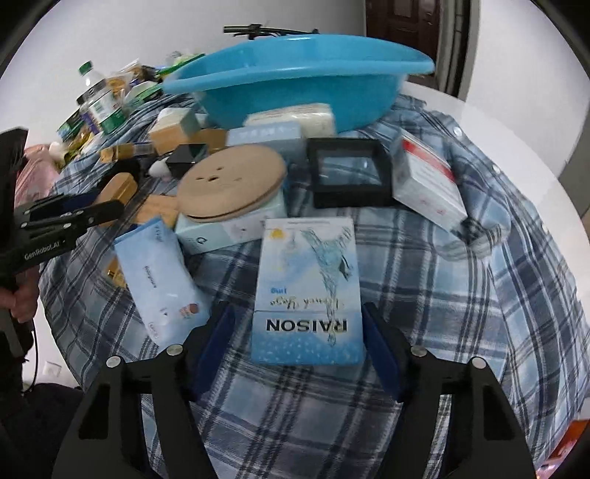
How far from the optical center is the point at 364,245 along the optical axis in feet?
0.491

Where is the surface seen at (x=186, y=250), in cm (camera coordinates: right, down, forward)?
(-7.9, 0.3, 15.5)

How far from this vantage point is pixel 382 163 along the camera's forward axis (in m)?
0.179

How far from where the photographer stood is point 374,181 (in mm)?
180

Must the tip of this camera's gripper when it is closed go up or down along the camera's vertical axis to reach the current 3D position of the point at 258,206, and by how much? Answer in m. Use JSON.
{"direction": "up", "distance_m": 0.060}

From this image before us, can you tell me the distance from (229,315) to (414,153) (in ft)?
0.539

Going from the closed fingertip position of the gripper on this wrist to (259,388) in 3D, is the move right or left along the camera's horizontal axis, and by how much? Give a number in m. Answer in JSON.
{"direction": "left", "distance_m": 0.021}

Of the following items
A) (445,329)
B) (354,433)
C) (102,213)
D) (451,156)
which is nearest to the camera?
(354,433)

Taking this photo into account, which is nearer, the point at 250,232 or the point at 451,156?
the point at 250,232

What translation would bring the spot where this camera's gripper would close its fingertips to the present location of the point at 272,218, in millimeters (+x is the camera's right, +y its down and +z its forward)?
(-15, -54, 13)

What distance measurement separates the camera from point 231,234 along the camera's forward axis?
14.8cm

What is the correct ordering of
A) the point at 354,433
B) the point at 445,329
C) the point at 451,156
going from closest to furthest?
the point at 354,433
the point at 445,329
the point at 451,156

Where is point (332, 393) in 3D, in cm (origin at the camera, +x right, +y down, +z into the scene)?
(2.1, 8.1, 10.4)

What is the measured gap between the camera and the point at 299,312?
10.1cm

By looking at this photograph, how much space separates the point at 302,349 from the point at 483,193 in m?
0.178

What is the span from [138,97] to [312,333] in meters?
0.641

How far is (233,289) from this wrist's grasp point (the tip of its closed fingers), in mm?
45

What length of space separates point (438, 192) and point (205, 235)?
15.9 cm

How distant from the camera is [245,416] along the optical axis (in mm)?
101

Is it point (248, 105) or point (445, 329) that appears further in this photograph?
point (248, 105)

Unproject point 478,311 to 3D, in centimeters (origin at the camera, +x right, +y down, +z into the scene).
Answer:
(11.5, 4.1, 10.2)

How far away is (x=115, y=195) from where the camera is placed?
0.535 feet

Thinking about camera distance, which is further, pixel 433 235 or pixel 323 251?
pixel 433 235

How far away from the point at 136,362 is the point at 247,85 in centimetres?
19.2

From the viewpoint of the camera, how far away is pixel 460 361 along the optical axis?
0.098 metres

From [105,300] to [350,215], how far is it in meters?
0.224

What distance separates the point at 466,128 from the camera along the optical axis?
244 mm
